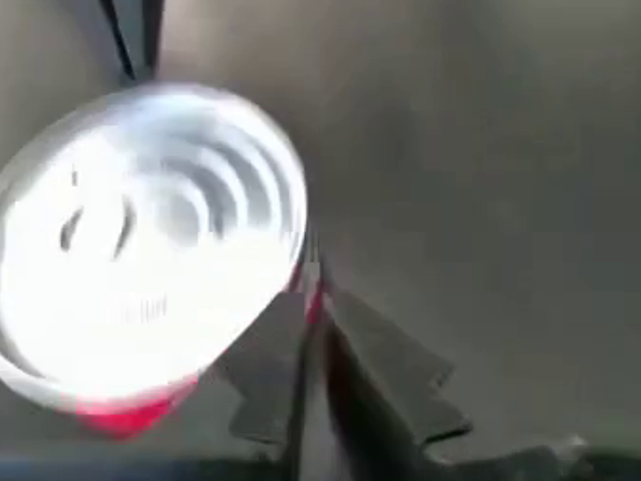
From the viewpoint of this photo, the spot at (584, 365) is 14.5 cm away.
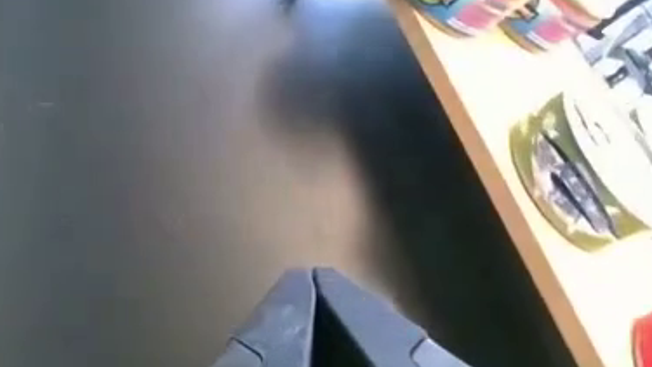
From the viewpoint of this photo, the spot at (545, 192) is 28.3 cm away.
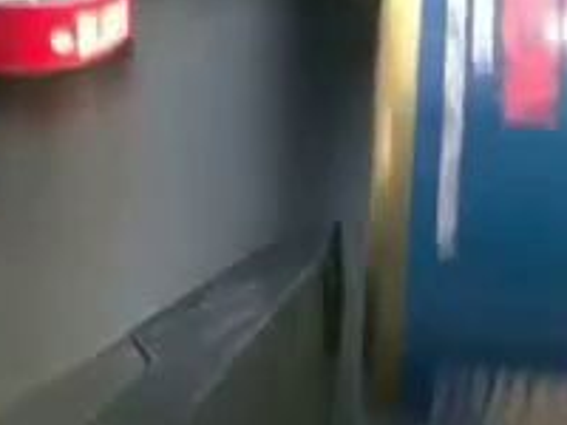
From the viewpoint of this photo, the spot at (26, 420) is 6.8 cm away.
